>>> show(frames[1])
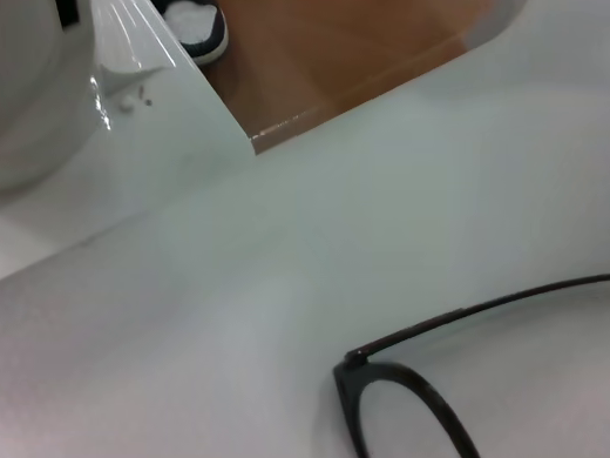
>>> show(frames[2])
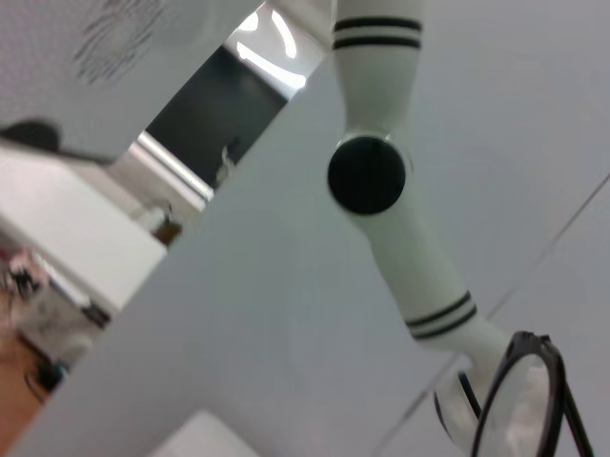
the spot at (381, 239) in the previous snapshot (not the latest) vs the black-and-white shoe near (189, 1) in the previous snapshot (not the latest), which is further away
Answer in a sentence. Checking the spot at (381, 239) in the previous snapshot (not the latest) against the black-and-white shoe near (189, 1) in the previous snapshot (not the latest), the farther from the camera turns out to be the black-and-white shoe near (189, 1) in the previous snapshot (not the latest).
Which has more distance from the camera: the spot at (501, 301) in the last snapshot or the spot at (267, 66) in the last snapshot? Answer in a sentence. Ranking the spot at (267, 66) in the last snapshot and the spot at (501, 301) in the last snapshot by depth, the farther comes out as the spot at (267, 66) in the last snapshot.
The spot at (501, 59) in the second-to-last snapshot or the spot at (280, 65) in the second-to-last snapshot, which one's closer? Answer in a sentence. Of the spot at (280, 65) in the second-to-last snapshot and the spot at (501, 59) in the second-to-last snapshot, nearest the camera position is the spot at (501, 59) in the second-to-last snapshot.
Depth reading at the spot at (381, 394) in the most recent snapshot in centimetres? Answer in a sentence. The scene depth at the spot at (381, 394) in the most recent snapshot is 78.6 centimetres.
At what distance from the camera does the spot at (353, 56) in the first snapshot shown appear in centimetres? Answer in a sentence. The spot at (353, 56) in the first snapshot shown appears at a camera distance of 102.9 centimetres.
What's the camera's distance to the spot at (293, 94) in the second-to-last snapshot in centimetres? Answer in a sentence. The spot at (293, 94) in the second-to-last snapshot lies at roughly 99.6 centimetres from the camera.
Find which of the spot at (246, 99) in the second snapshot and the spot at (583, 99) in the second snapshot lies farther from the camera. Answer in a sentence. Comparing the spot at (583, 99) in the second snapshot and the spot at (246, 99) in the second snapshot, the more distant object is the spot at (246, 99) in the second snapshot.
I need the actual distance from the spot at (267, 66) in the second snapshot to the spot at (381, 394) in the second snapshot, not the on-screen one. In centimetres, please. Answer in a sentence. As the crow flies, the spot at (267, 66) in the second snapshot to the spot at (381, 394) in the second snapshot is 346.8 centimetres.
